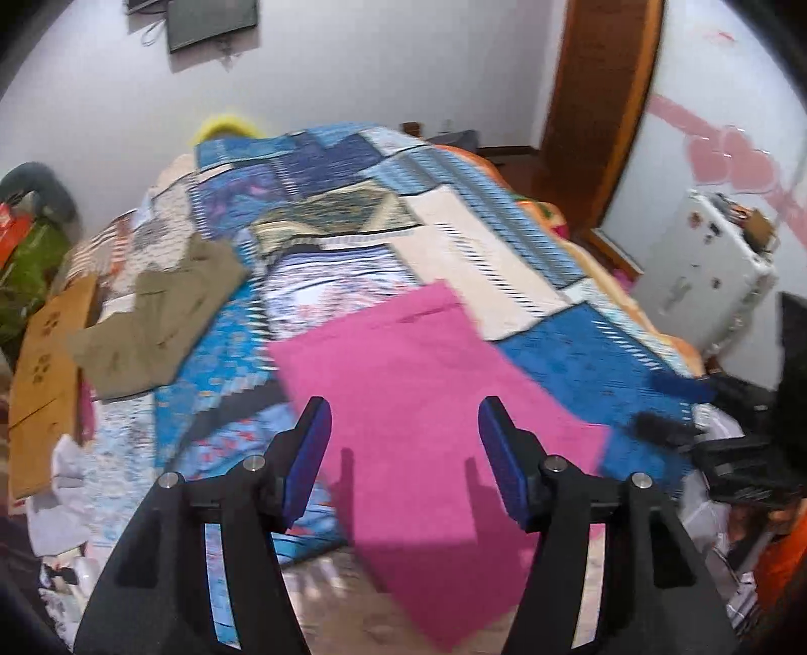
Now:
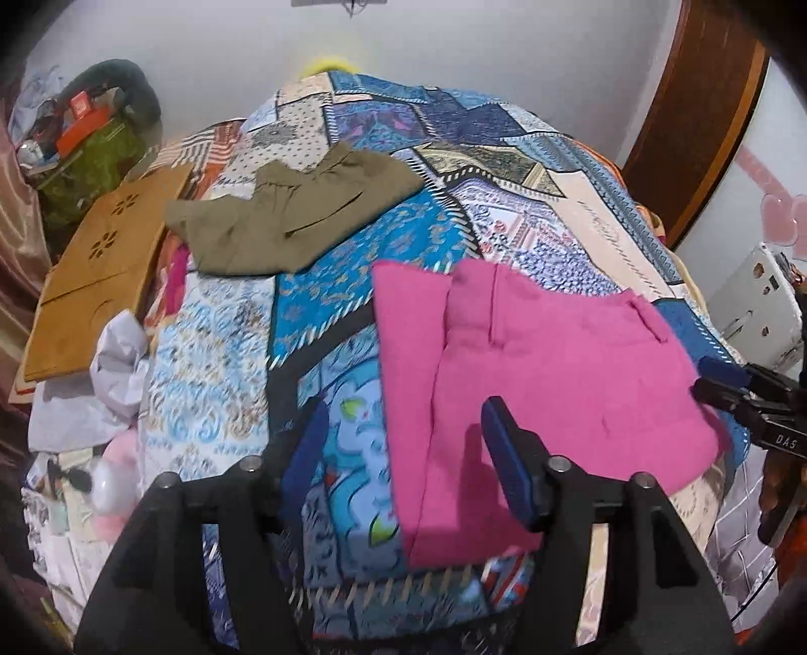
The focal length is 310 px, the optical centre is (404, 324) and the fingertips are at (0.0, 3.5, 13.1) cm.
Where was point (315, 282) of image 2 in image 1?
[178, 394]
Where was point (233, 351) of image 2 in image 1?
[132, 467]
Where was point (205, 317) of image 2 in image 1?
[110, 440]
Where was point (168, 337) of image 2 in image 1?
[88, 463]
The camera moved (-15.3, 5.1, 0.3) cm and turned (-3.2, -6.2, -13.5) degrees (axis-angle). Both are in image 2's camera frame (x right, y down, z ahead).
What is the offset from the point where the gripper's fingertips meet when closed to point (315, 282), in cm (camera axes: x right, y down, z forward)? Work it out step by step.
In image 1: (178, 394)
Lens distortion: too large to triangulate
Estimated depth ≈ 31.3 cm
Right of the camera ≈ -9.3 cm
Down from the camera ≈ -4.4 cm
Offset = (right, down, depth) - fingertips = (-9.3, -4.4, 31.3) - (0.0, 3.5, 13.1) = (-9.3, -7.9, 18.2) cm
Between the fingers? no
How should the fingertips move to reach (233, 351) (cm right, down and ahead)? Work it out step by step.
In image 1: (132, 467)
Lens distortion: too large to triangulate
Estimated depth ≈ 25.9 cm
Right of the camera ≈ -16.1 cm
Down from the camera ≈ 2.6 cm
Offset = (right, down, depth) - fingertips = (-16.1, 2.6, 25.9) - (0.0, 3.5, 13.1) = (-16.1, -0.9, 12.8) cm
Between the fingers? no
